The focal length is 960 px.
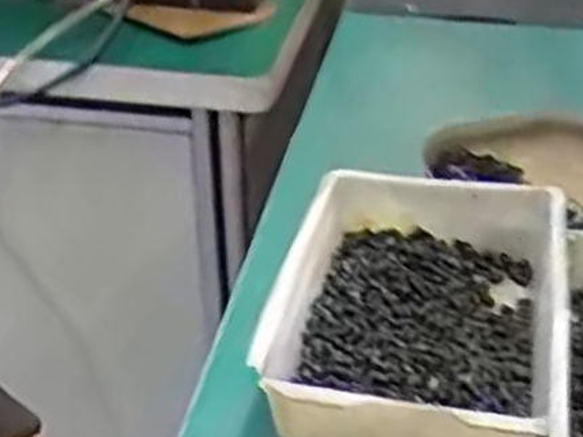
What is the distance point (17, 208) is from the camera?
0.85 metres

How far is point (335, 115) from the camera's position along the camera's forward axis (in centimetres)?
94.8

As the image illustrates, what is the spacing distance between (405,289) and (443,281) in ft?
0.09

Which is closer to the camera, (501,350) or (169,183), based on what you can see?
(501,350)

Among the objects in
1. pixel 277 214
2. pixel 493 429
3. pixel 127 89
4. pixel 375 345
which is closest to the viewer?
pixel 493 429

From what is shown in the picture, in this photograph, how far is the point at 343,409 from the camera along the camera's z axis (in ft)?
1.32

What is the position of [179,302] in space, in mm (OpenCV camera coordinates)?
(-101, 77, 889)

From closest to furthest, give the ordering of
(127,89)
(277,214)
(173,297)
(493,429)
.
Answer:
(493,429) → (127,89) → (173,297) → (277,214)

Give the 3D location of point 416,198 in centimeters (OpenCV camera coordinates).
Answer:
(7.3, -1.2, 56.1)

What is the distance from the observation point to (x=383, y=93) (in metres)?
0.93

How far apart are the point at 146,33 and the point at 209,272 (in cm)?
21.2

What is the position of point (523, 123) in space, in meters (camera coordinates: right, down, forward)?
(0.162, -0.067, 0.671)

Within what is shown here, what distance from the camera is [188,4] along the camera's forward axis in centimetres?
88.5

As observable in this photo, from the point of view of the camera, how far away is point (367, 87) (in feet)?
3.08

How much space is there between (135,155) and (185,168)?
43mm

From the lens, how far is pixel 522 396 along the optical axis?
1.463ft

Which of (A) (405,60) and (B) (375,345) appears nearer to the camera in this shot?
(B) (375,345)

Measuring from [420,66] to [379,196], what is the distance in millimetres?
372

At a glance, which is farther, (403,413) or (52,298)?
(52,298)

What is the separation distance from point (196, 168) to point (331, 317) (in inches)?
15.88

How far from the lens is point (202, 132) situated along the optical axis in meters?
0.85

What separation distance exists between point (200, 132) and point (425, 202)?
0.34 m

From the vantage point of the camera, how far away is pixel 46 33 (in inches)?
34.74
